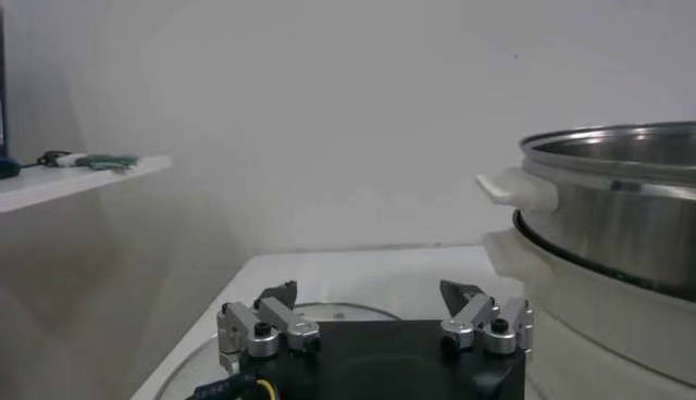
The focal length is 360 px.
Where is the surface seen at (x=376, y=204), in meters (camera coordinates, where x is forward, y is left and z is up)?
(0.663, -0.047, -0.003)

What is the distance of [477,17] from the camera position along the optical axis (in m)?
0.563

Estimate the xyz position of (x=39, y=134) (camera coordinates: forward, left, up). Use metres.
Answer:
(0.681, 0.601, 0.133)

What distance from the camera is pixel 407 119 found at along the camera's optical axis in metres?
0.616

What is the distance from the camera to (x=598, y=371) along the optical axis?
242 mm

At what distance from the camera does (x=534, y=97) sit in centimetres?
58.8

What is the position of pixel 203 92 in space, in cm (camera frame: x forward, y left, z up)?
(63.5, 26.3, 19.7)

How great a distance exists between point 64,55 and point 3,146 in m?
0.192

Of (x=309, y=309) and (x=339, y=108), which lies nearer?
(x=309, y=309)

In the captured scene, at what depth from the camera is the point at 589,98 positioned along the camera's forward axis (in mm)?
581

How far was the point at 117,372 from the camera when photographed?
0.820 metres

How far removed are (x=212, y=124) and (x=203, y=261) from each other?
276 millimetres

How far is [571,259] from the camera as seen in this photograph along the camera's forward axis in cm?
24.4

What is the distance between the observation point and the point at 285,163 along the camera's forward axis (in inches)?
25.83

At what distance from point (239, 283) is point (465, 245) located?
1.341 feet

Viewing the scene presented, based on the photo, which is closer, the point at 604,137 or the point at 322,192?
the point at 604,137

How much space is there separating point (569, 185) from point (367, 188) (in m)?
0.434

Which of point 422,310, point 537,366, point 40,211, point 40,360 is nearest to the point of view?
point 537,366

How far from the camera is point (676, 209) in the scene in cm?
18.5

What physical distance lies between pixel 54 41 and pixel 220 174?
14.58 inches

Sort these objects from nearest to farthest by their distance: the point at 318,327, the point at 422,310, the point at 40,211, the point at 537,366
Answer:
the point at 318,327 → the point at 537,366 → the point at 422,310 → the point at 40,211

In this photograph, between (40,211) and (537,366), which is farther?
(40,211)

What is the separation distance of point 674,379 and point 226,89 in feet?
2.172
